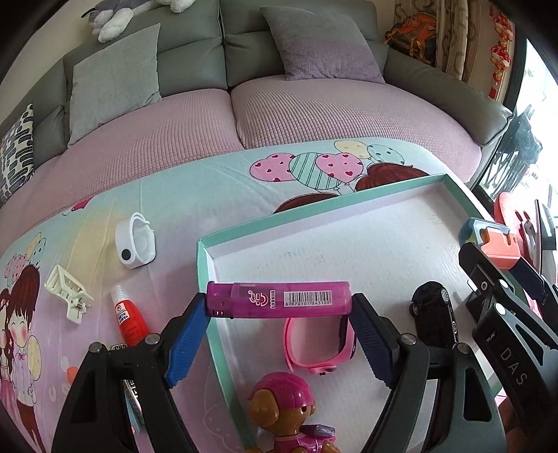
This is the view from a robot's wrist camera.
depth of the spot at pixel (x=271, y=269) 17.5 cm
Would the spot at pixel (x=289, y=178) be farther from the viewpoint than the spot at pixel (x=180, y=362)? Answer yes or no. yes
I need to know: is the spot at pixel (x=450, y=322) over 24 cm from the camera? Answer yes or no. no
